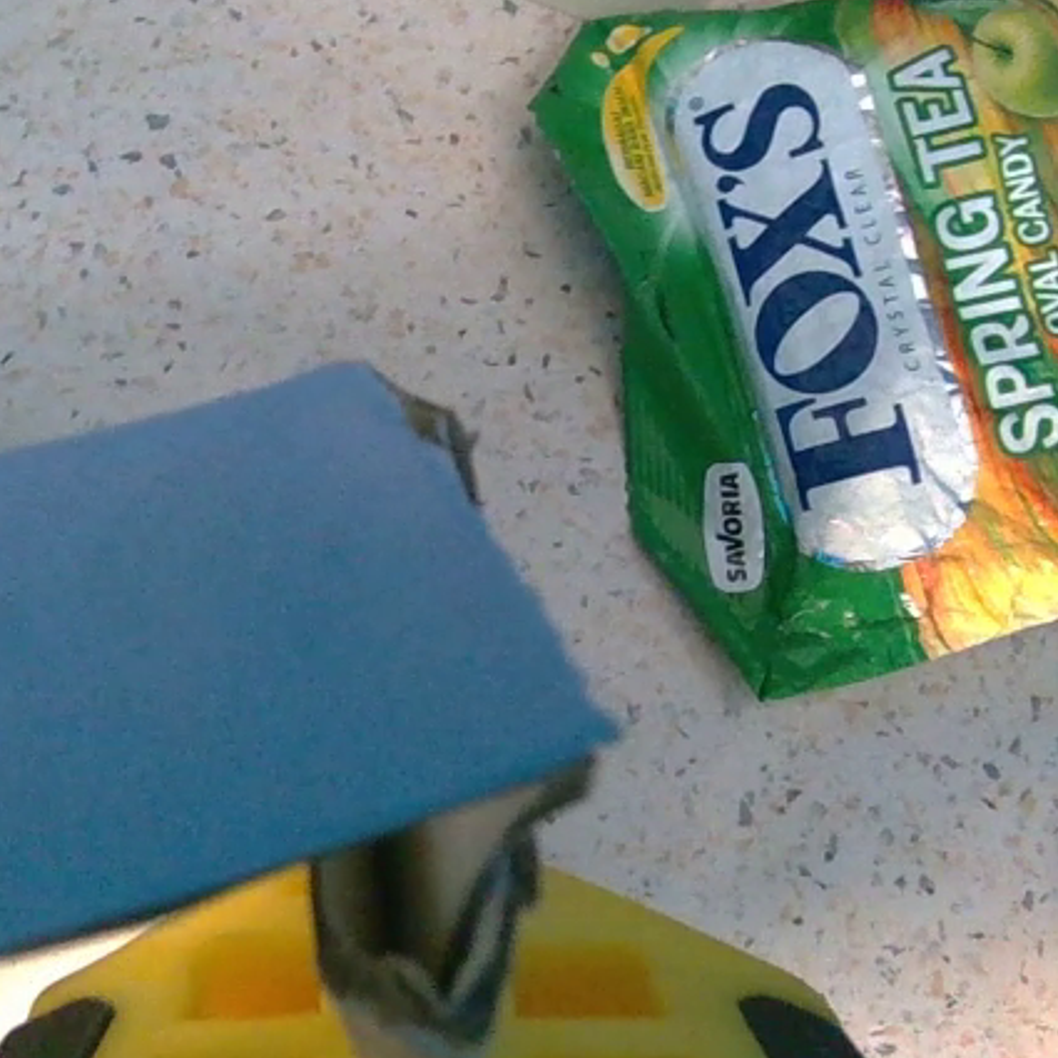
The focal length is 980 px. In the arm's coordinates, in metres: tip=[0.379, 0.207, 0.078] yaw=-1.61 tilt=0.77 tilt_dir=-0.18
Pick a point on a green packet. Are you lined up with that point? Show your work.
Green packet: at (899, 217)
Spot straight below the gripper: (366, 871)
Offset right in the picture ≈ 0.088 m
Offset up in the picture ≈ 0.106 m
Picture right, in the arm's axes = (cos(yaw), sin(yaw)) = (cos(-1.61), sin(-1.61)) = (-0.039, -0.999)
Picture up, in the arm's axes = (-sin(yaw), cos(yaw)) = (0.999, -0.039)
Move = offset right × picture right + offset up × picture up = 0.088 × (-0.039, -0.999) + 0.106 × (0.999, -0.039) = (0.102, -0.092) m
New position = tip + move = (0.379, 0.207) + (0.102, -0.092) = (0.481, 0.115) m
Length of the move = √(0.102² + (-0.092)²) = 0.137 m
Lined up (within 0.02 m)? 0.137 ≥ 0.02, so no
